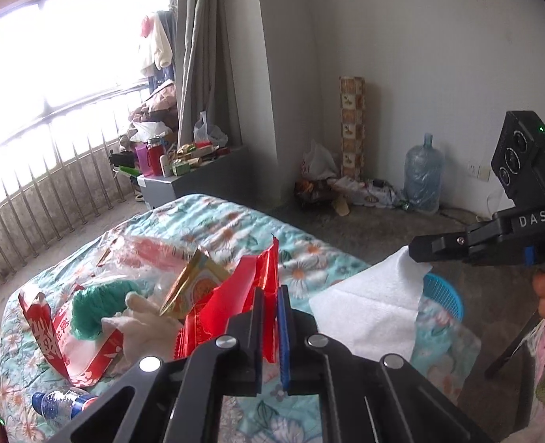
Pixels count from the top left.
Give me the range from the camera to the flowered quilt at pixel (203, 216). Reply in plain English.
Looks like 46.3cm.

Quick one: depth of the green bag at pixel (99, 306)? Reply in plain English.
Estimated at 23.1cm.

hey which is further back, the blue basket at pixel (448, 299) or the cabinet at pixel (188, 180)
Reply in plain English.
The farther one is the cabinet.

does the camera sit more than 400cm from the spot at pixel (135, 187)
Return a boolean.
false

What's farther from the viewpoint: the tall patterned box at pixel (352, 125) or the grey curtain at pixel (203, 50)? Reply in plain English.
The tall patterned box is farther.

